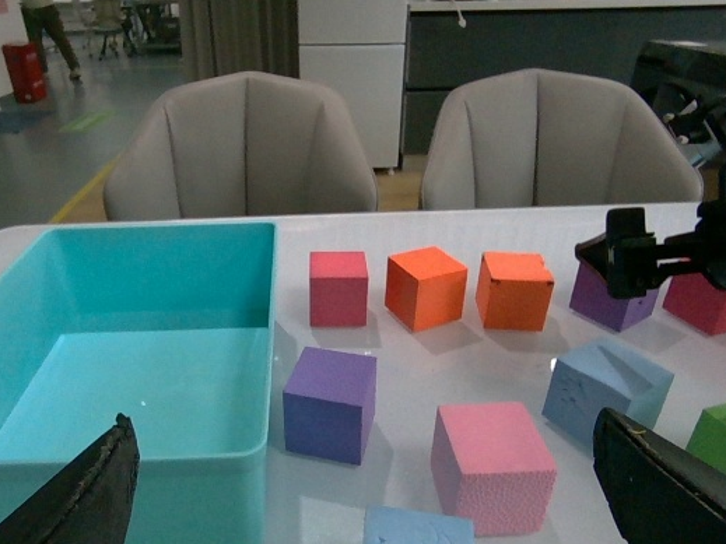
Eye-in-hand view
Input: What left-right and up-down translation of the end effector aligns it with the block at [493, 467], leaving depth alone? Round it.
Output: I'd say 0.11m right and 0.19m down.
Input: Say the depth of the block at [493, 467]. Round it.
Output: I'd say 0.34m.
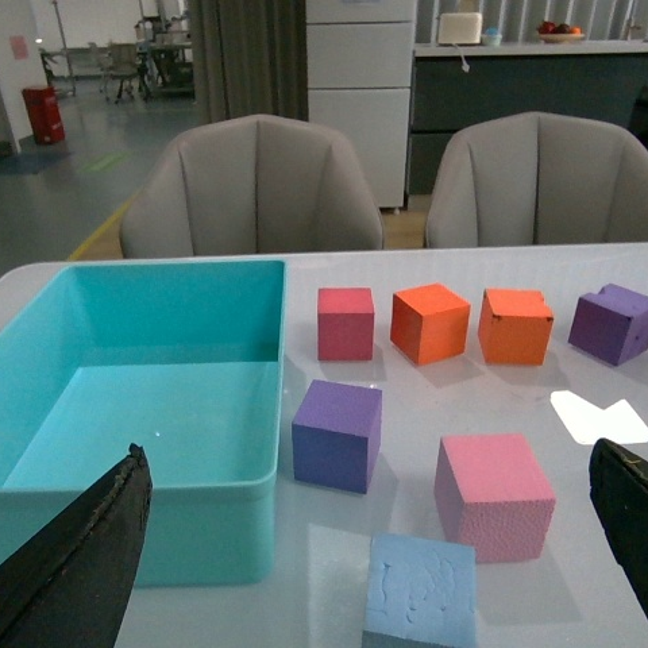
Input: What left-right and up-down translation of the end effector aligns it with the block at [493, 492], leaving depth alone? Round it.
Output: I'd say 0.11m right and 0.19m down.
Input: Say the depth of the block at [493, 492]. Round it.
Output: I'd say 0.34m.
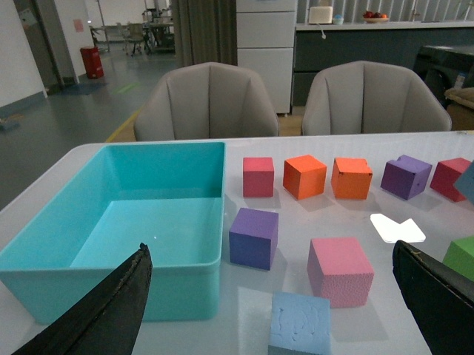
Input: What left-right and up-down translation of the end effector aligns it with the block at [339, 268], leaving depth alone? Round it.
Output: I'd say 0.11m right and 0.19m down.
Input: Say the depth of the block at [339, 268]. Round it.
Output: I'd say 0.34m.
